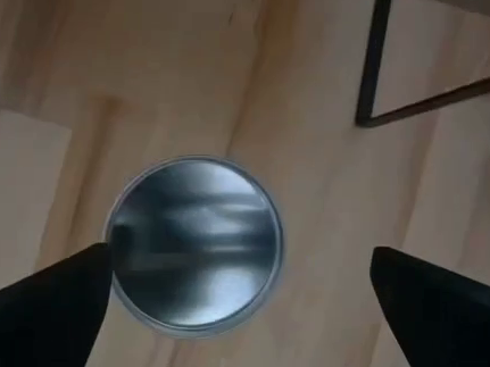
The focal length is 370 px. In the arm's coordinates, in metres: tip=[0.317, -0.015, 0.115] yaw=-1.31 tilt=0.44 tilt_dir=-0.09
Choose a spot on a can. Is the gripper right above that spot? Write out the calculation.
Can: pixel (196, 244)
Where the gripper would land: (203, 244)
Error right in the image ≈ -0.014 m
Error up in the image ≈ 0.005 m
Image right, in the arm's axes = (cos(yaw), sin(yaw)) = (cos(-1.31), sin(-1.31)) = (0.258, -0.966)
Image up, in the arm's axes = (-sin(yaw), cos(yaw)) = (0.966, 0.258)
Move = error right · image right + error up · image up = -0.014 · (0.258, -0.966) + 0.005 · (0.966, 0.258) = (0.001, 0.015) m
New position = tip + move = (0.317, -0.015) + (0.001, 0.015) = (0.318, 0.000) m
Distance to move = √(0.001² + 0.015²) = 0.015 m
Lined up (within 0.02 m)? 0.015 < 0.02, so yes
